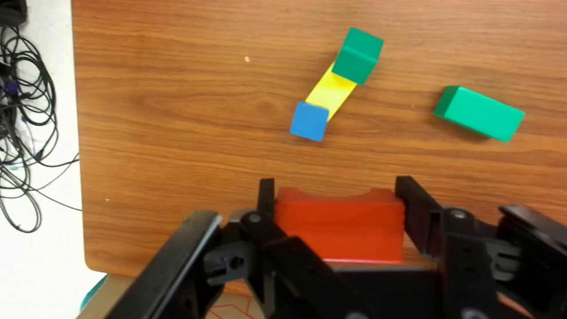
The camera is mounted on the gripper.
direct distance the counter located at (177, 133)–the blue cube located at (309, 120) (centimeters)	15
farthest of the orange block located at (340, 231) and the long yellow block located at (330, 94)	long yellow block
